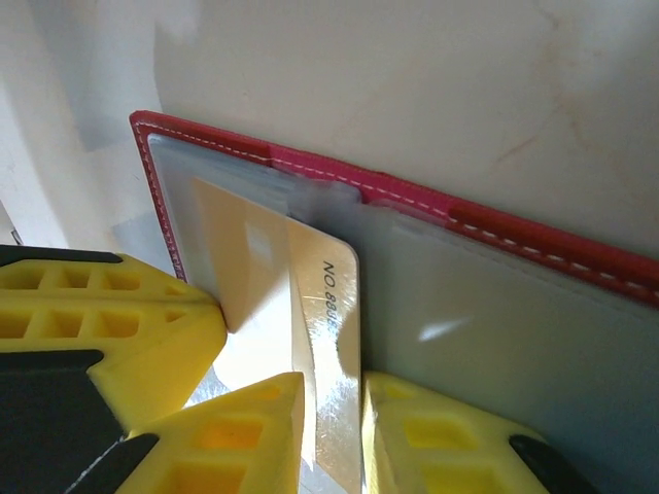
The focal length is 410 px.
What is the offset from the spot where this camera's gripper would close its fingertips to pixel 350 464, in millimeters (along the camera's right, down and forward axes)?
(5, 23, 11)

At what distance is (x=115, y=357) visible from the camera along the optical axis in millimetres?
94

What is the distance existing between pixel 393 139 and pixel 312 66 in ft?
0.07

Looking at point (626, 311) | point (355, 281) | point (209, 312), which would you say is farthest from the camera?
point (209, 312)

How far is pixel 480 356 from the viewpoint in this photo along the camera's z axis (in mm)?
68

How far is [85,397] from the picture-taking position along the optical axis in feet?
0.30

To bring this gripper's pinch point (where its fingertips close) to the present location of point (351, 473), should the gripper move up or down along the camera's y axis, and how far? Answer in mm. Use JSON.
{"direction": "down", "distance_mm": 26}

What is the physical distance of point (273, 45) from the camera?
0.08 metres

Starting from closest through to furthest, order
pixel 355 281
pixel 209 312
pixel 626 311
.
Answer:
pixel 626 311 < pixel 355 281 < pixel 209 312

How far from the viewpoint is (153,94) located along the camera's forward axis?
0.12 metres

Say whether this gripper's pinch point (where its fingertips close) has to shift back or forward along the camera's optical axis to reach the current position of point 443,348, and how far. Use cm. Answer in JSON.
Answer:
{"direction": "back", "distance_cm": 2.1}

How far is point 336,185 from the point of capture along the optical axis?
0.08m

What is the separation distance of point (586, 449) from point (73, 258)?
13.4cm

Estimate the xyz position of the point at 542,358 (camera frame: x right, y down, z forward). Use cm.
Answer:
(3.3, 1.7, 6.1)

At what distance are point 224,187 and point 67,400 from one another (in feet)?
0.20

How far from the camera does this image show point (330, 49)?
0.07 m

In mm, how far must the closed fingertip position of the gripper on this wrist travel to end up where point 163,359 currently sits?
45

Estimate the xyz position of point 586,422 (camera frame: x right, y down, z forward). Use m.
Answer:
(0.040, 0.027, 0.061)

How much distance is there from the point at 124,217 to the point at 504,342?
0.567ft

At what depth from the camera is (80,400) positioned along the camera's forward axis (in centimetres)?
9.2

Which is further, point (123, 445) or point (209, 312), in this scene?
point (209, 312)

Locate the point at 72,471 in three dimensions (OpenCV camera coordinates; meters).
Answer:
(-0.064, 0.057, 0.101)

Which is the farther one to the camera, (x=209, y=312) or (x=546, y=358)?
(x=209, y=312)

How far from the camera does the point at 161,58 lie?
105 mm

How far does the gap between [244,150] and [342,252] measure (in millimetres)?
37

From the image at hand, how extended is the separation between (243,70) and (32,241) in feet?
1.60
